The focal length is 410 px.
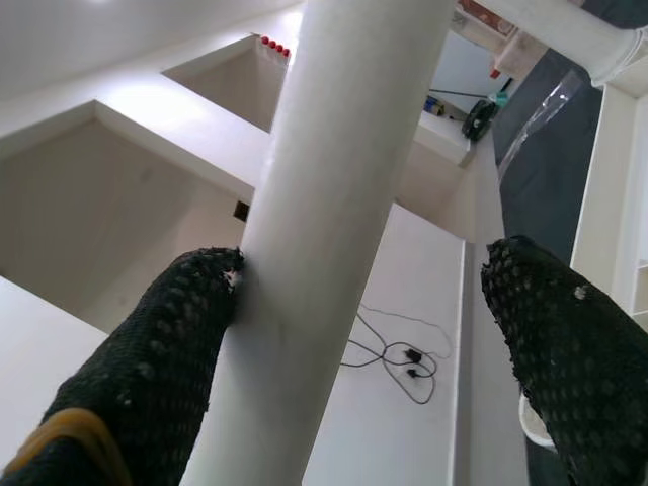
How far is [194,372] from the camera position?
6.8 centimetres

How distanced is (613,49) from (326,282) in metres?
0.421

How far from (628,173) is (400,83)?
1.016 feet

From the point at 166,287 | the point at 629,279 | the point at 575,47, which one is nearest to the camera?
the point at 166,287

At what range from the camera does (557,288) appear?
0.248 ft

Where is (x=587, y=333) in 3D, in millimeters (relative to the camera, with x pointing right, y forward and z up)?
(44, 67, -16)

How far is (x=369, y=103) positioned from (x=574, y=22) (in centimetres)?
40.3

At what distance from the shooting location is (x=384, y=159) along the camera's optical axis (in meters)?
0.088

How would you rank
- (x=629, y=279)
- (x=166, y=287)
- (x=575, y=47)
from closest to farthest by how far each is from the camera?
(x=166, y=287) < (x=629, y=279) < (x=575, y=47)

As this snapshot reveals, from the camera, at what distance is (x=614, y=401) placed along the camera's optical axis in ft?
0.197

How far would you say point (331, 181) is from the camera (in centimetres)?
8.6

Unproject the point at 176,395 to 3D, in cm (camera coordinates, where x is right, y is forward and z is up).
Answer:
(-2.3, 6.3, -2.5)

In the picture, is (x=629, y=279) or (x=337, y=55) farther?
(x=629, y=279)

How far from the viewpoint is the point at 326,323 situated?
0.297 ft

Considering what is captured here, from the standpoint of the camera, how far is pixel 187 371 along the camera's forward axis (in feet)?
0.218

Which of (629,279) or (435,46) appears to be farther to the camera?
(629,279)

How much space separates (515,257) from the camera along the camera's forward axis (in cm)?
8.8

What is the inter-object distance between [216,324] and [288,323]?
0.017 m

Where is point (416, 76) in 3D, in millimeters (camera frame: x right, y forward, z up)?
(20, 87, 35)

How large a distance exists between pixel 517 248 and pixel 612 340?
0.097ft

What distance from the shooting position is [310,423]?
9.6cm
